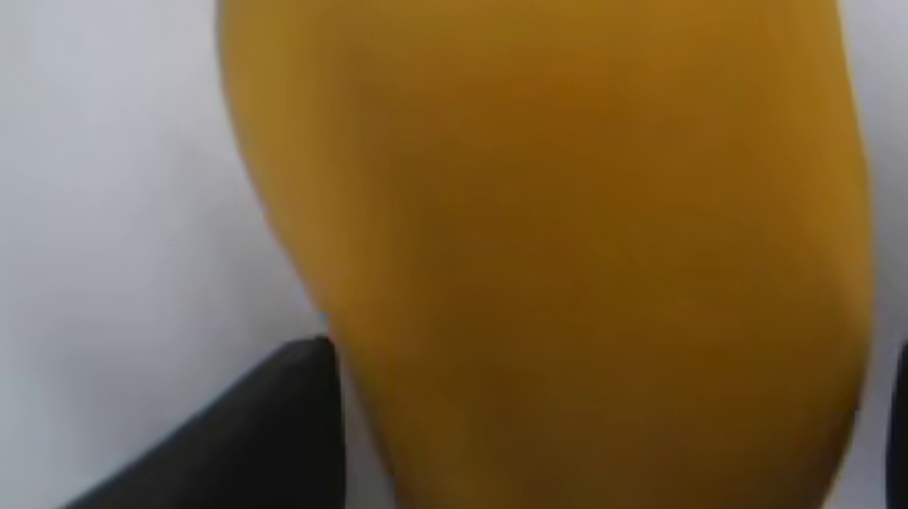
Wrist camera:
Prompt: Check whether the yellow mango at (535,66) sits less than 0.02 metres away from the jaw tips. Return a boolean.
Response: False

